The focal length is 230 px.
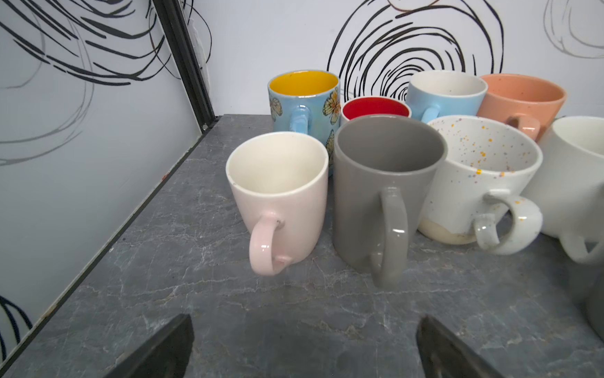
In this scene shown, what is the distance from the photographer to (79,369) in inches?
7.14

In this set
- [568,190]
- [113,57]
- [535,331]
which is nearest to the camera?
[535,331]

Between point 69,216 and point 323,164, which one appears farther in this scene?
point 69,216

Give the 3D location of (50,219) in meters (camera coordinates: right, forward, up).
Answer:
(-0.287, 0.268, -0.032)

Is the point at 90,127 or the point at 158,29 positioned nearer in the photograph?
the point at 90,127

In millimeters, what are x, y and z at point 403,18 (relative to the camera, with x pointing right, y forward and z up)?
(175, 400, 273)

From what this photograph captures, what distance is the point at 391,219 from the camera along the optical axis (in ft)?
0.472

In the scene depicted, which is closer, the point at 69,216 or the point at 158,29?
the point at 69,216

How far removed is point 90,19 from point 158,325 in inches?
14.25

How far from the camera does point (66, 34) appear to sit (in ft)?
0.917

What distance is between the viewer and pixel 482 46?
0.402m

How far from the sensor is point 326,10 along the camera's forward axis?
16.20 inches

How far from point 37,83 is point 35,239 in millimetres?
158

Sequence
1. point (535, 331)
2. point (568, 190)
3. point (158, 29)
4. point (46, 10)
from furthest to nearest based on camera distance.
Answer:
point (158, 29), point (46, 10), point (568, 190), point (535, 331)

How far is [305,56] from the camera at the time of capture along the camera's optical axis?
457 millimetres

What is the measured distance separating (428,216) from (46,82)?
0.428 m

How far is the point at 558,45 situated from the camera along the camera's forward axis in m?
0.382

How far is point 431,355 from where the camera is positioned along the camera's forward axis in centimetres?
8.1

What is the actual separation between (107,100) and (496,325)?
0.502 m

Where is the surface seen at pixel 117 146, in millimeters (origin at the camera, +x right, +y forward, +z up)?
(-271, 345, 59)

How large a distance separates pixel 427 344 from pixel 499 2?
1.666ft

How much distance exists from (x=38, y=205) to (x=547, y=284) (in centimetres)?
51.3

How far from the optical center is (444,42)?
0.408 m
